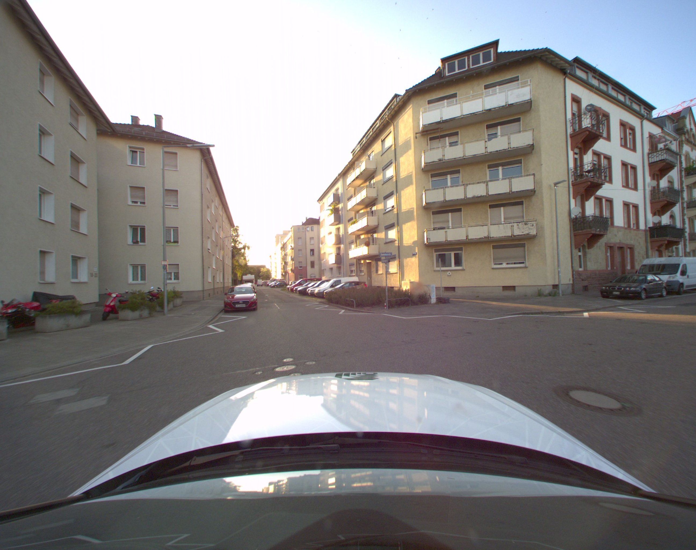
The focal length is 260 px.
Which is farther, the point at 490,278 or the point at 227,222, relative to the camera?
the point at 227,222

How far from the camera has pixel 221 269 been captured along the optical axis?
37745 mm

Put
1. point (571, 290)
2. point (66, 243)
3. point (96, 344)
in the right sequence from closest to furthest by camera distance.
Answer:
point (96, 344)
point (66, 243)
point (571, 290)

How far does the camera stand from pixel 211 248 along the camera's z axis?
1125 inches

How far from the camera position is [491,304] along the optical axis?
13.4 metres

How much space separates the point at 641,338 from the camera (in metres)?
5.82

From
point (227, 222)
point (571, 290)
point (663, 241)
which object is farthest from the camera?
point (227, 222)

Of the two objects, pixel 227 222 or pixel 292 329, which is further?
pixel 227 222

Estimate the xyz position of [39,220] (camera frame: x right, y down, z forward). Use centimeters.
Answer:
(-1360, -226, 1130)

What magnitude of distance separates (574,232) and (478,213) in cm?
694

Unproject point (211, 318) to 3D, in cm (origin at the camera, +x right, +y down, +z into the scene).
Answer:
(-637, 201, 1177)

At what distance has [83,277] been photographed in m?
15.1

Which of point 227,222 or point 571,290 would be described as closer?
point 571,290

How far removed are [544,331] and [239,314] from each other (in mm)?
12624

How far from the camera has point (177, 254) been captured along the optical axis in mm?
21768

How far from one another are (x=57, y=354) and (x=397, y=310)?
1140 centimetres

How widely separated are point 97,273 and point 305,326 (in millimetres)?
16585

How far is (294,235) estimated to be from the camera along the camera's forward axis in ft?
249

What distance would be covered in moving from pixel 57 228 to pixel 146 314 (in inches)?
246

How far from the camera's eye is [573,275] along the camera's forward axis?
1808cm

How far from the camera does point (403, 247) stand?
2169cm

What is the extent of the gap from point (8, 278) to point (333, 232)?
104 ft

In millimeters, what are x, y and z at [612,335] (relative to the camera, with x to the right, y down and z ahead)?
(6177, 1460, 6189)
